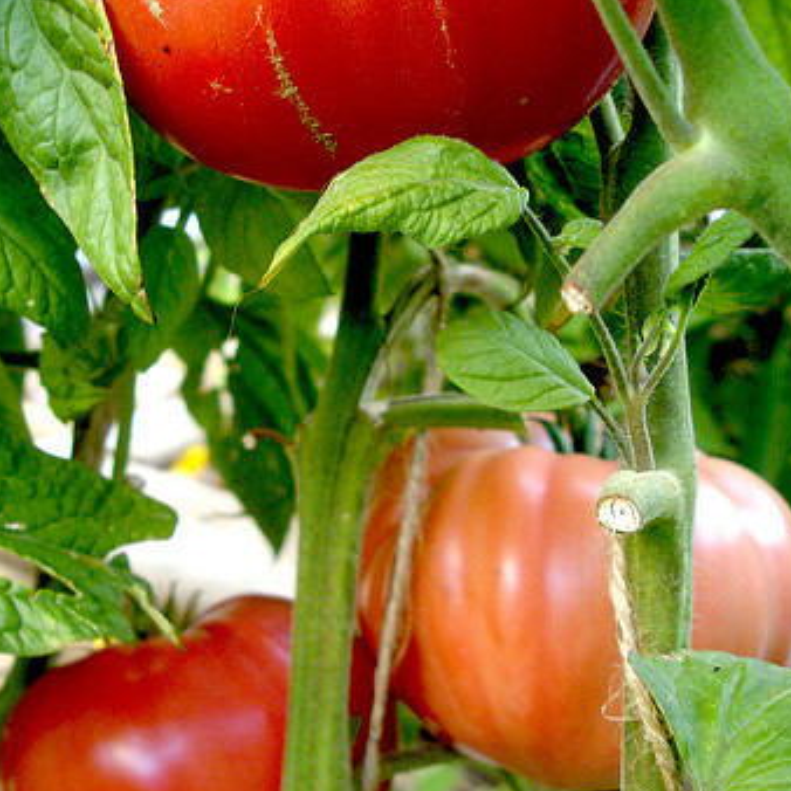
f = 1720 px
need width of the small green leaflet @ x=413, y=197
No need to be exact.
2 cm
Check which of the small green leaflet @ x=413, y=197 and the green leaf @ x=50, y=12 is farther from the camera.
the green leaf
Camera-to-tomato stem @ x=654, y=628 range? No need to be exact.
33 cm
